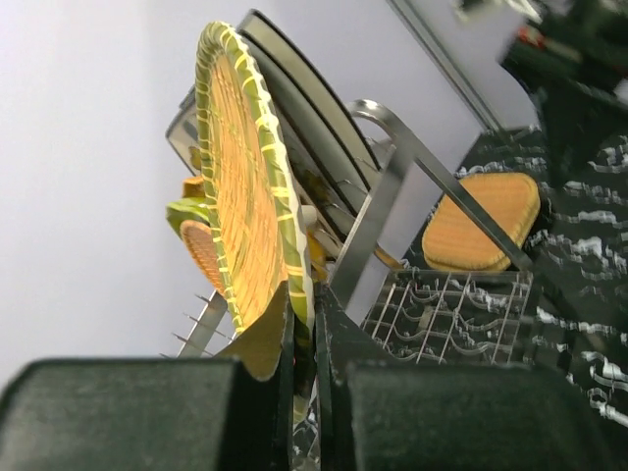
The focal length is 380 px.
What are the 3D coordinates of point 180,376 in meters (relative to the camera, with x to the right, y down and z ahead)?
(-0.012, 0.012, 0.034)

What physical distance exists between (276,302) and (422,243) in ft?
2.51

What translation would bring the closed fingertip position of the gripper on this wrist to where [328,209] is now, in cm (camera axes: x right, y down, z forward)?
(1.4, -4.8, 22.0)

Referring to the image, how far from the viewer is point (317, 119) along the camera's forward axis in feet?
1.14

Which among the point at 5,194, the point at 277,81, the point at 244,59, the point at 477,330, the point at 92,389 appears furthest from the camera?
the point at 477,330

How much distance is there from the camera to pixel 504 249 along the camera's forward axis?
0.50 m

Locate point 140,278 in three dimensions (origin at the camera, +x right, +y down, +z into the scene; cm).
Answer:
(-28.6, 6.4, 62.4)

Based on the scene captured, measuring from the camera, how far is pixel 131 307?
624 mm

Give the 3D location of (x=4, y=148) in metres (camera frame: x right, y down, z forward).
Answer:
(-0.429, -0.125, 0.522)

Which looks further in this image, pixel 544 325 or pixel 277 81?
pixel 544 325

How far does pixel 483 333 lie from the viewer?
610mm

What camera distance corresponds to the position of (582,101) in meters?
0.26

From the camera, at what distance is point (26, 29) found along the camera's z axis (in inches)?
20.33

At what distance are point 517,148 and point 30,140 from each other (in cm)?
85.7

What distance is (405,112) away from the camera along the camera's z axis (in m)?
0.81

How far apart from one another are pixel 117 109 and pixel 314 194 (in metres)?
0.40

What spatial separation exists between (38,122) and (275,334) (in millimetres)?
617

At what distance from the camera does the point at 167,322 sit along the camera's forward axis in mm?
654

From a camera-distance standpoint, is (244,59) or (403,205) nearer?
(244,59)

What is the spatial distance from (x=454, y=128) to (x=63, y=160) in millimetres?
776

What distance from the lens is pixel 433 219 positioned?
798 millimetres

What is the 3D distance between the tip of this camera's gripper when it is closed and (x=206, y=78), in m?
0.12

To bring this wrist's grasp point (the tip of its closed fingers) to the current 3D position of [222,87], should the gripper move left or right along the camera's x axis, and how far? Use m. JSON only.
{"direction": "left", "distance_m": 0.043}

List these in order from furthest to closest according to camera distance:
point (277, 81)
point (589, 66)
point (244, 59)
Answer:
point (277, 81), point (589, 66), point (244, 59)

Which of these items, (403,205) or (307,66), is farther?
(403,205)

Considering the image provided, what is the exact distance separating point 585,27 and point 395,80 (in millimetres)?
555

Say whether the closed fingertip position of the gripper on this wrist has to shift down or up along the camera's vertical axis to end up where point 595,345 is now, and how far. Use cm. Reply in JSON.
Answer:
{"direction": "down", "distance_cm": 11.8}
